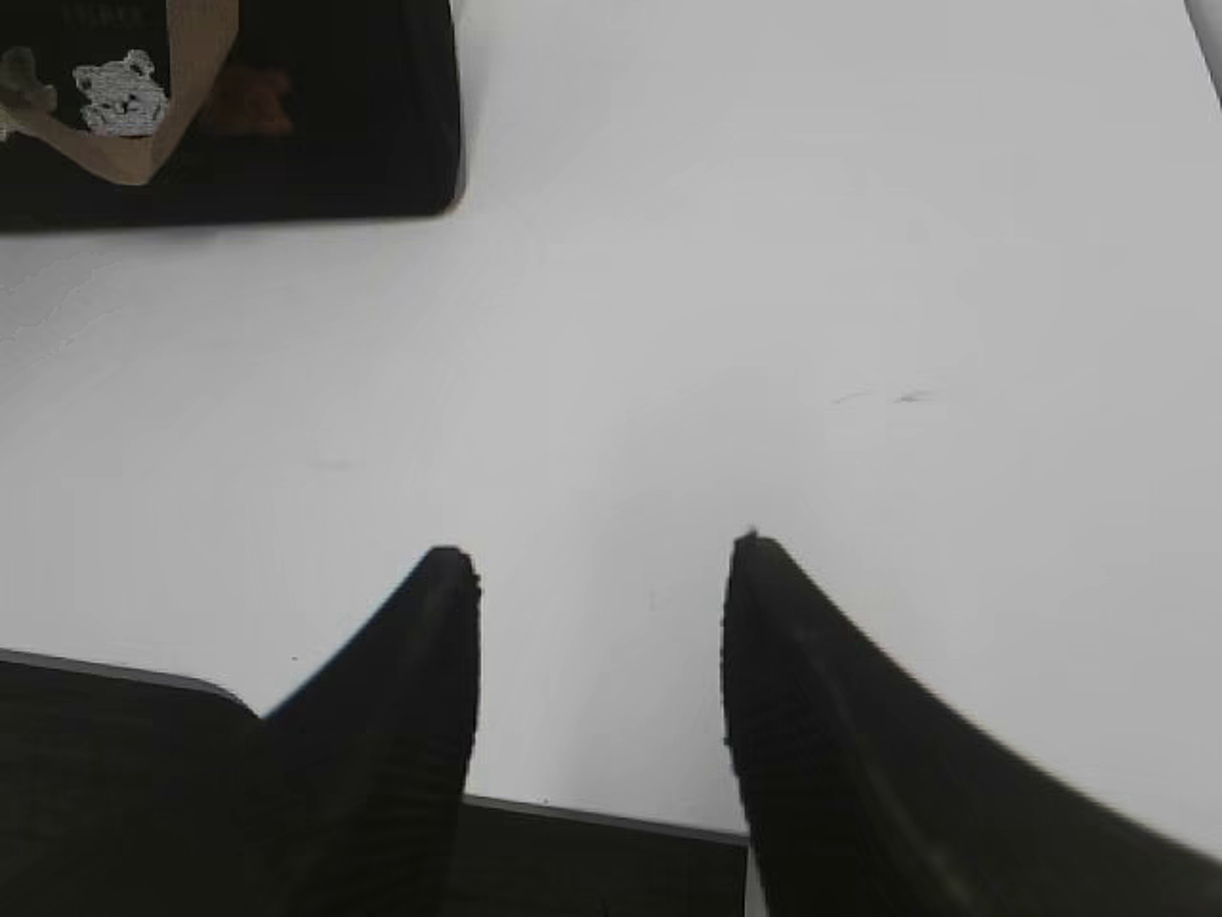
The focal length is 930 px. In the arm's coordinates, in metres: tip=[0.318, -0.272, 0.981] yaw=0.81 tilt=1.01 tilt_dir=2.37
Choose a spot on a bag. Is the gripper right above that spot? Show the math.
Bag: pixel (107, 81)
Where the gripper would land: (585, 872)
Error right in the picture ≈ -0.192 m
Error up in the picture ≈ 0.283 m
Picture right, in the arm's axes = (cos(yaw), sin(yaw)) = (cos(0.81), sin(0.81)) = (0.689, 0.724)
Picture up, in the arm's axes = (-sin(yaw), cos(yaw)) = (-0.724, 0.689)
Move = error right · picture right + error up · picture up = -0.192 · (0.689, 0.724) + 0.283 · (-0.724, 0.689) = (-0.337, 0.056) m
Goal = tip + move = (0.318, -0.272) + (-0.337, 0.056) = (-0.019, -0.216) m
Length of the move = √((-0.337)² + 0.056²) = 0.342 m
Lined up (within 0.02 m)? 0.342 ≥ 0.02, so no
